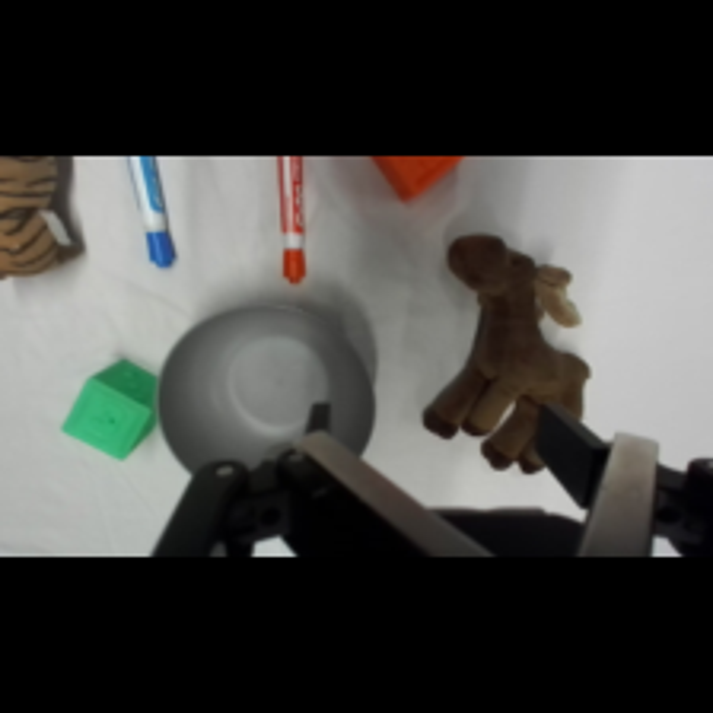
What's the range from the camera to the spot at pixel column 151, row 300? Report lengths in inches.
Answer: 13 in
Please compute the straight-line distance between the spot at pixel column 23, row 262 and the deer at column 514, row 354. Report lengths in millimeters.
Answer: 376 mm
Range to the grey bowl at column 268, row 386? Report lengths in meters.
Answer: 0.36 m
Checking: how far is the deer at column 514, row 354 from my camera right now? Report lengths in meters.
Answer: 0.30 m
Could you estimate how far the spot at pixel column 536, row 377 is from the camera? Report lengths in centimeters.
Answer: 31 cm
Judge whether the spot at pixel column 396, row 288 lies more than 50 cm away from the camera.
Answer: no
